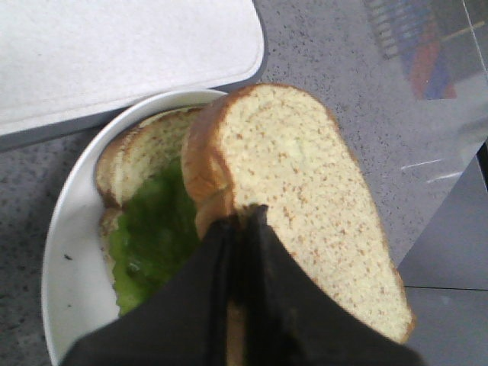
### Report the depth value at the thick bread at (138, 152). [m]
0.16m.

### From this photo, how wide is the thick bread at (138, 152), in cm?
2cm.

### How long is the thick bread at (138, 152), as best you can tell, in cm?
6cm.

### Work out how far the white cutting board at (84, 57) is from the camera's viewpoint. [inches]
7in.

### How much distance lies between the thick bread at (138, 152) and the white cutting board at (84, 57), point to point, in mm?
53mm.

